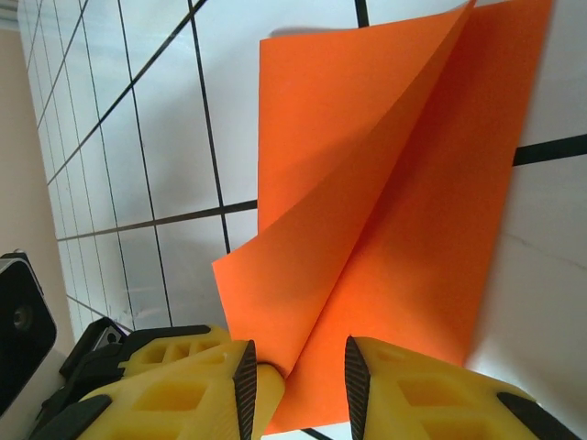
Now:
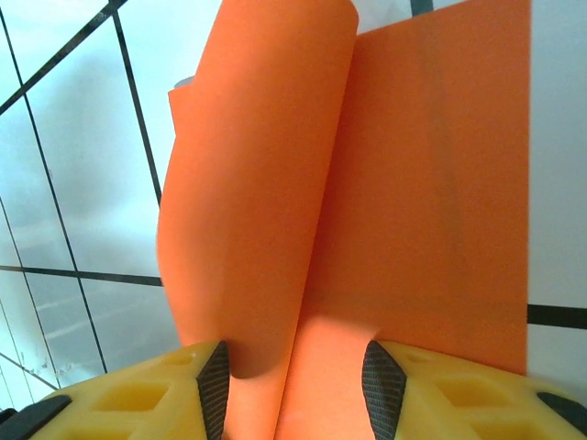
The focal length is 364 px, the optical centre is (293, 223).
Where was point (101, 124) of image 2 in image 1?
[178, 98]
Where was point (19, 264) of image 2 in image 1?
[115, 225]
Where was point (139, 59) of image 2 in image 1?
[205, 46]
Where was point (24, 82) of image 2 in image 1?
[133, 78]
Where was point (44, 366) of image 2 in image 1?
[125, 311]
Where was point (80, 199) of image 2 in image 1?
[161, 159]
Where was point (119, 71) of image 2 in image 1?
[192, 57]
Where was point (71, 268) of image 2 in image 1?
[151, 219]
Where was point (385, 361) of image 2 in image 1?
on the gripper
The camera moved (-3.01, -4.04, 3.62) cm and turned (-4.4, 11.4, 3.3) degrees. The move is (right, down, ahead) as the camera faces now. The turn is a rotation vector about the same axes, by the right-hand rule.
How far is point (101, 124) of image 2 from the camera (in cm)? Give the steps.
Match in image 1: (178, 98)
Lens distortion: small
Corrected for the turn = (178, 98) rotated by (4.4, -11.4, -3.3) degrees = (77, 62)
Parallax in y = 62 − 124 = -62 px
Pixels from centre = 62 − 223 = -161 px
Depth = (focal length × move down − pixels from centre × move ahead) / parallax = (364 × (-4.04) − (-161) × 3.62) / (-62) = (-1470.56 − (-582.82)) / (-62) = -887.74 / (-62) = 14.3 cm
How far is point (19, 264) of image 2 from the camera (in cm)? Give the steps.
Match in image 1: (115, 225)
Lens distortion: small
Corrected for the turn = (115, 225) rotated by (4.4, -11.4, -3.3) degrees = (13, 209)
Parallax in y = 209 − 264 = -55 px
Pixels from centre = 209 − 223 = -14 px
Depth = (focal length × move down − pixels from centre × move ahead) / parallax = (364 × (-4.04) − (-14) × 3.62) / (-55) = (-1470.56 − (-50.68)) / (-55) = -1419.88 / (-55) = 25.8 cm
